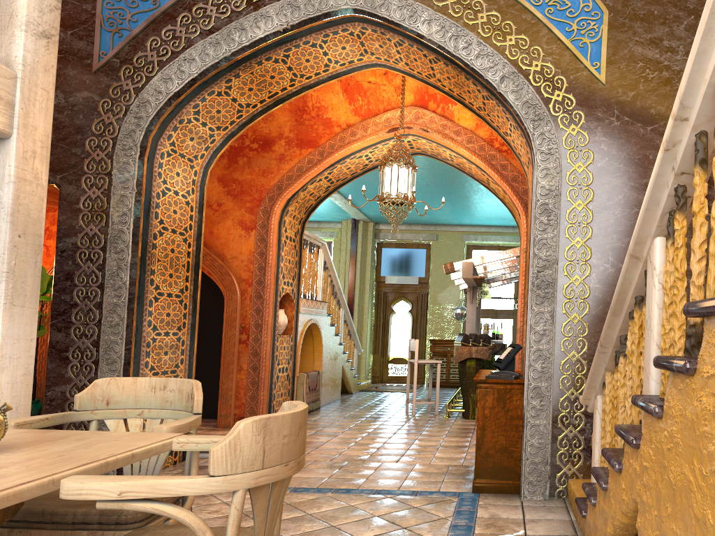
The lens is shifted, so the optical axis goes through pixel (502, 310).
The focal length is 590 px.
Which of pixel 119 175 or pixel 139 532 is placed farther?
pixel 119 175

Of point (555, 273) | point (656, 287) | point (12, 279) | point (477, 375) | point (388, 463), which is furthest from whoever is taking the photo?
point (388, 463)

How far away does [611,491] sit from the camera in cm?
326

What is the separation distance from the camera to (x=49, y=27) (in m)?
3.52

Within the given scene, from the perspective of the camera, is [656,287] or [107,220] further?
[107,220]

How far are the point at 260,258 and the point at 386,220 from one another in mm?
7549

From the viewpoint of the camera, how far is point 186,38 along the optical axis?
5.51 m

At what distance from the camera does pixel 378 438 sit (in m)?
8.03

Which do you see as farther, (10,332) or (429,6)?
(429,6)

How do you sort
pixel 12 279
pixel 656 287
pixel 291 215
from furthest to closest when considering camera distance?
pixel 291 215
pixel 12 279
pixel 656 287

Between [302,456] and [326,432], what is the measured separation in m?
6.68

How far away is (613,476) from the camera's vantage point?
3.25 m

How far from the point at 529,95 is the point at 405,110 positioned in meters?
3.68

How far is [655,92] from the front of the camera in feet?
17.9

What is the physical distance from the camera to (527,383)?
17.3 ft

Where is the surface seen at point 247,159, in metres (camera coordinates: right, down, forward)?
(-3.74, -2.21, 8.69)

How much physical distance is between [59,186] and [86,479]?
505 cm

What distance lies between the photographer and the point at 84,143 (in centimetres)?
547

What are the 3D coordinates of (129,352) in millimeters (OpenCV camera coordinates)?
(-3360, 382, 5390)

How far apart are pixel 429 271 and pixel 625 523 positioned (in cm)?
1394

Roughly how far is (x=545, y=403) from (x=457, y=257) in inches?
454

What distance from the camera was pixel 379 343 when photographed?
54.1 ft

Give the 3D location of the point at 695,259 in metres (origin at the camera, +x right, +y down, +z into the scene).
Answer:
(0.72, -0.19, 2.22)
